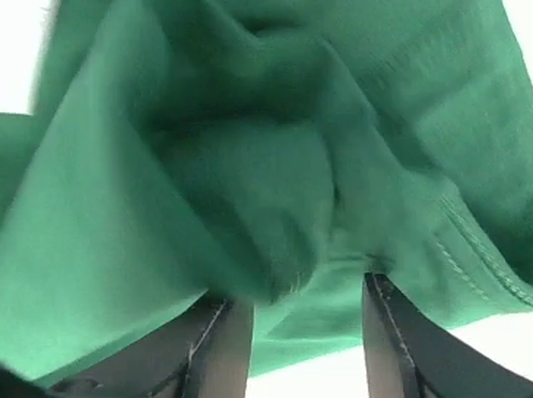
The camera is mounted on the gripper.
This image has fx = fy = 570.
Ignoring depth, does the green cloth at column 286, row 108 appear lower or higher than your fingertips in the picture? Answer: higher
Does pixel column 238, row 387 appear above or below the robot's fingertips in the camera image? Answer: below
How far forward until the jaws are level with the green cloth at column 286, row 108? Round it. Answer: 0.02 meters
